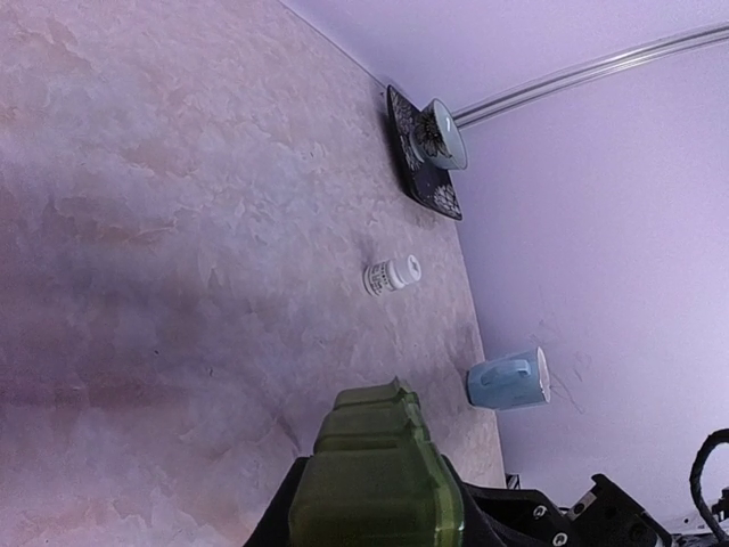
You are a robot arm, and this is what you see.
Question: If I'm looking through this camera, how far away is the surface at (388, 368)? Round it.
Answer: Close to 0.39 metres.

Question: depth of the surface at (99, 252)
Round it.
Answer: 0.18 metres.

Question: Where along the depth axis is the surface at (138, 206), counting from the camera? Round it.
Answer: That's 0.20 metres.

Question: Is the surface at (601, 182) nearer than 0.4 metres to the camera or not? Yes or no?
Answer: no

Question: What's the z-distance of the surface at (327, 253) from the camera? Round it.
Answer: The surface at (327, 253) sits about 0.35 metres away.

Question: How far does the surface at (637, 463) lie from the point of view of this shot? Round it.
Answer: 0.56 metres or so.

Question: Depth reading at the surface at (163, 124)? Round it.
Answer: About 0.23 metres.

